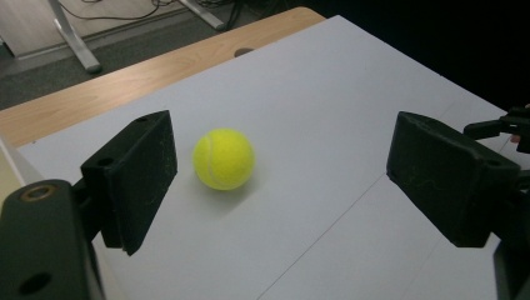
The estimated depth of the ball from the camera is 10 in.
